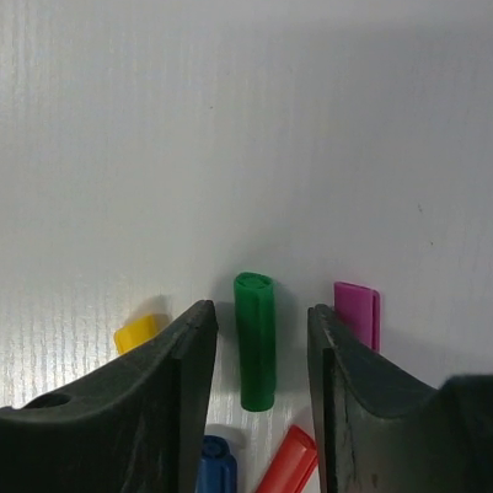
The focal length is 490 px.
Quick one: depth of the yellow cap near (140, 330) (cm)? 14.5 cm.
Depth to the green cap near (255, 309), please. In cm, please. 14.3 cm.
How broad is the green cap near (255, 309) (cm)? 1.1 cm.
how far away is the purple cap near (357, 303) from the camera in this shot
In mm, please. 145 mm.
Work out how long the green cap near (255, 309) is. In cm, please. 4.3 cm.
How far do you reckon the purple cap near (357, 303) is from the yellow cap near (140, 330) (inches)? 2.6 in.
